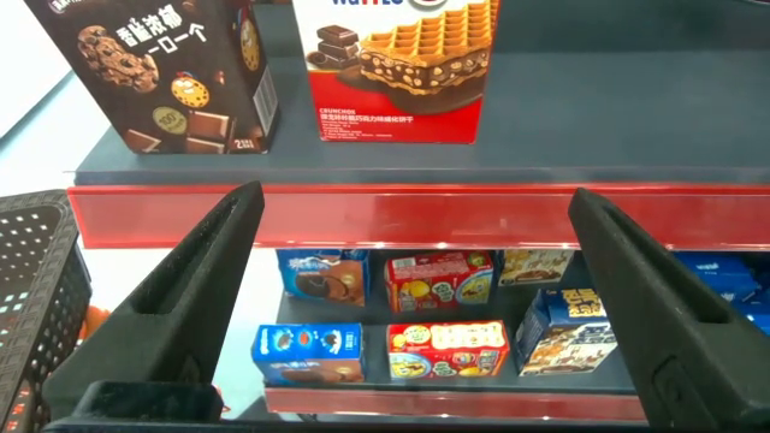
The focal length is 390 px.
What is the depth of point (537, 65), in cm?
27.6
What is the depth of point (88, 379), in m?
0.07
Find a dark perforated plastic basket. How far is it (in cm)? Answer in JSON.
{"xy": [43, 274], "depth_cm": 25.6}
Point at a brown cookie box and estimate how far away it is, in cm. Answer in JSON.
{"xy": [166, 66], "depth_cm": 19.0}
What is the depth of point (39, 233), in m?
0.30
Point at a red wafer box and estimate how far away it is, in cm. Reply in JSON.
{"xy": [434, 349], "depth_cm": 45.7}
